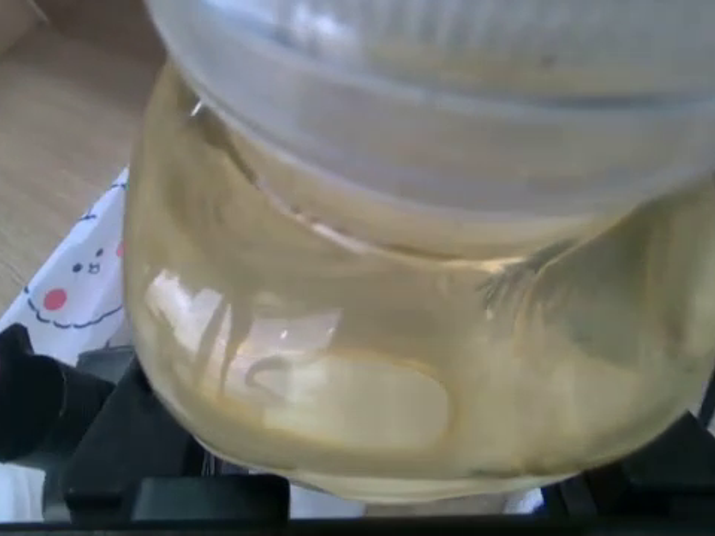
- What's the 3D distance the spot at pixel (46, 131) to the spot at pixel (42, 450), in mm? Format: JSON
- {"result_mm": 371}
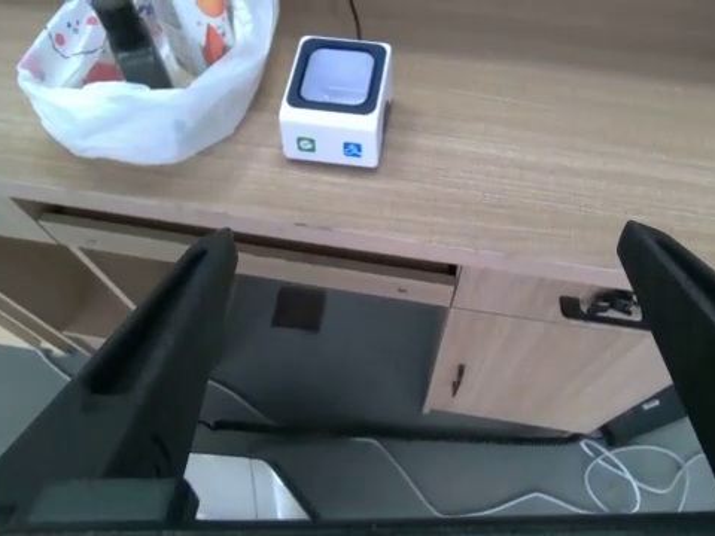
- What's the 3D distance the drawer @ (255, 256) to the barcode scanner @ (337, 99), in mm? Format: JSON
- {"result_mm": 199}
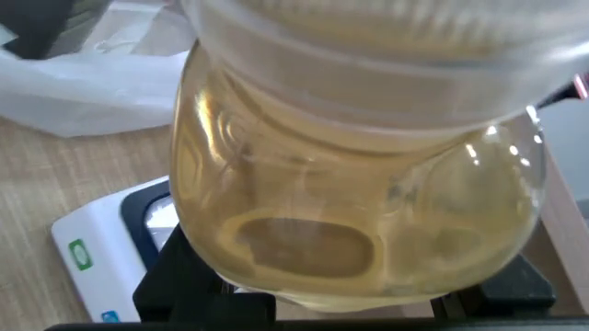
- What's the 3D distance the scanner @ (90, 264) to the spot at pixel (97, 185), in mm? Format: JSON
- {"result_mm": 66}
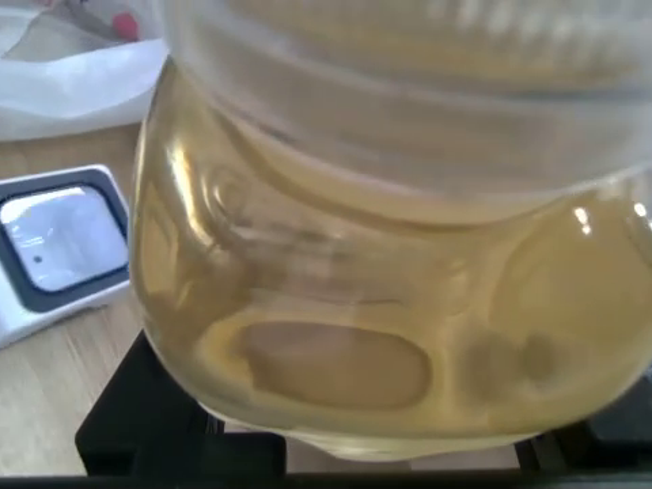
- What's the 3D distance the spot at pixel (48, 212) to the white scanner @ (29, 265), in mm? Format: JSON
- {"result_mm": 38}
